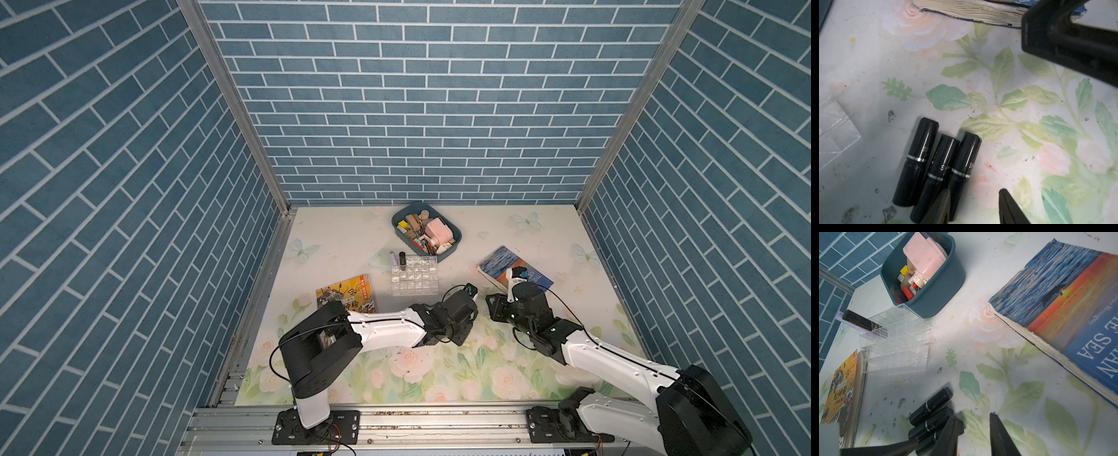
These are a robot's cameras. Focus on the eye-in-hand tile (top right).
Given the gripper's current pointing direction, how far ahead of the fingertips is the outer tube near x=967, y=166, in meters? 0.024 meters
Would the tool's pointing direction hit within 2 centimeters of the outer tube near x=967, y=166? yes
